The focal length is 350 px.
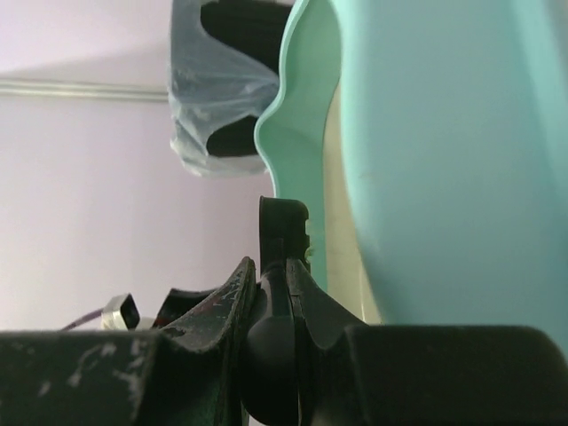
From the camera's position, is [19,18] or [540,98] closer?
[540,98]

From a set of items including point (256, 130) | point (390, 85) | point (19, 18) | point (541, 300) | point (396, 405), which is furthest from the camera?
point (19, 18)

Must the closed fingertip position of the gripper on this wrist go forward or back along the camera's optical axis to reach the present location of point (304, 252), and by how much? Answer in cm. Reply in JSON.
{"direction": "forward", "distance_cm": 3.4}

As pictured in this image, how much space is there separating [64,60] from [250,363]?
0.918 m

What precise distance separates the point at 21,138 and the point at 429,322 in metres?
1.046

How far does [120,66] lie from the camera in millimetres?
792

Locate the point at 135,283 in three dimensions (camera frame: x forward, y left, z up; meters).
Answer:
(0.867, 0.372, -0.169)

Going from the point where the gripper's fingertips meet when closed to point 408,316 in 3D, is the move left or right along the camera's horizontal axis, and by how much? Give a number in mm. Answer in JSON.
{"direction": "right", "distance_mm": 47}

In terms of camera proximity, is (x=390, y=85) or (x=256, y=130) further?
(x=256, y=130)

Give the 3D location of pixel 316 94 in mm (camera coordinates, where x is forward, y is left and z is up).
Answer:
(380, -36, 133)

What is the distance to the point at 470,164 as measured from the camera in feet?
0.405

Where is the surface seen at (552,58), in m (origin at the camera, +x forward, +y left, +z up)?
(0.120, -0.093, 0.055)

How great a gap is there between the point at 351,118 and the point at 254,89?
27.3 cm

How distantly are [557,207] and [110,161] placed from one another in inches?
37.23

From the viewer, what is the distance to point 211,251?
0.903m

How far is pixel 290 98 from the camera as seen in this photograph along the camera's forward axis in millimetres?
367

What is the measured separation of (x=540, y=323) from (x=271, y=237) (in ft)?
0.371

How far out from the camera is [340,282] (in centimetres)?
41.7

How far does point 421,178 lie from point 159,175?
864mm

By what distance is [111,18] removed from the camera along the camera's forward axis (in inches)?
24.97

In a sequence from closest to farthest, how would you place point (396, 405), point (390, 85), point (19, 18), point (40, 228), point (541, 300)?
point (396, 405) → point (541, 300) → point (390, 85) → point (19, 18) → point (40, 228)

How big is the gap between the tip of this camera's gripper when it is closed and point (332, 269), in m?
0.280

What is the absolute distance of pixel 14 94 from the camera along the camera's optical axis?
0.862 meters

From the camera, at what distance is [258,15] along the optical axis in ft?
1.335

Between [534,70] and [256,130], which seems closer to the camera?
[534,70]

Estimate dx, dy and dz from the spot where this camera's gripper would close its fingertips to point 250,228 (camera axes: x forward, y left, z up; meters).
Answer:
(0.773, 0.084, -0.013)

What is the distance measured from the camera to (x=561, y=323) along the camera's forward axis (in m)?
0.109
